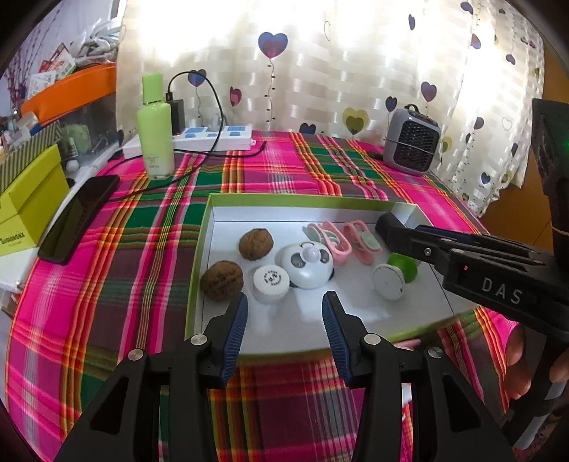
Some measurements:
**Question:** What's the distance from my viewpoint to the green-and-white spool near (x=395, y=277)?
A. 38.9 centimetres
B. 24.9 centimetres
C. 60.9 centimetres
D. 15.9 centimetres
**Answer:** D

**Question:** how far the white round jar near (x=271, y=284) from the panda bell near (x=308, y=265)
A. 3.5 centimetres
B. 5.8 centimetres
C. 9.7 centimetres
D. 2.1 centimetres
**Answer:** A

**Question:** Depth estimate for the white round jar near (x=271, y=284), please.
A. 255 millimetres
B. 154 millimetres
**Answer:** B

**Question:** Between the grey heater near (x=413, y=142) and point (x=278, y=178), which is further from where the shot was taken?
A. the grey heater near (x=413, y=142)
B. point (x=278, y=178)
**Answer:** A

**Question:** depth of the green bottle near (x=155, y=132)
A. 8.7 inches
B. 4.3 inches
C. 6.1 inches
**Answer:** A

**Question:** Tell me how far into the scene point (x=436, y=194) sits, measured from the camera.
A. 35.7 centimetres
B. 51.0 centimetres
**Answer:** A

